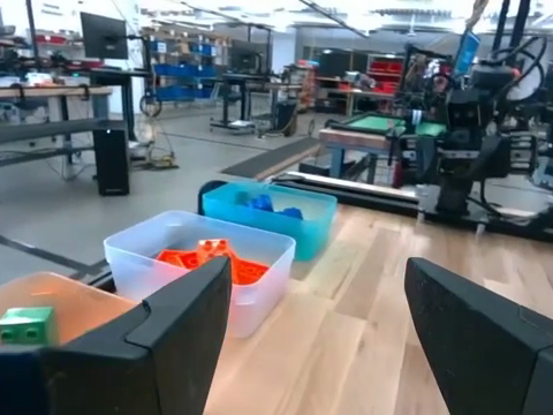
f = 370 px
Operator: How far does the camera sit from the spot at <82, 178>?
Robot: Close to 142.1 in.
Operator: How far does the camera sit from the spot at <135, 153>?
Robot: Close to 166.3 in.
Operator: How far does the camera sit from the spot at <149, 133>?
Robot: Close to 189.9 in.
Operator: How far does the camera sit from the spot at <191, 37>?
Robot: Close to 195.6 in.
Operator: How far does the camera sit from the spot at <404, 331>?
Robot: Close to 15.1 in.
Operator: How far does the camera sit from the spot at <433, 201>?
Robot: Close to 28.5 in.
